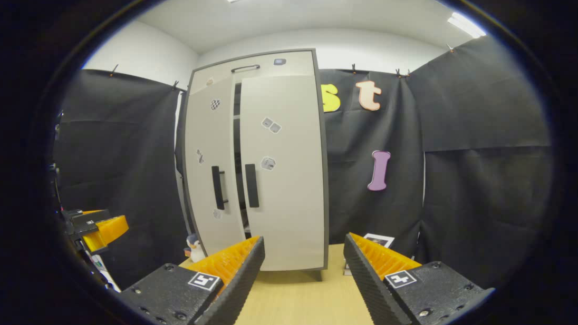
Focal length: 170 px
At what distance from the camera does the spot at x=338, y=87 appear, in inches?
42.7 inches
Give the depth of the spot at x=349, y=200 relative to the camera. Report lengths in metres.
1.036 metres
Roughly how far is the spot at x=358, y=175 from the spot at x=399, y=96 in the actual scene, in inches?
30.7 inches
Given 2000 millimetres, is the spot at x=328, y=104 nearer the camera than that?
yes
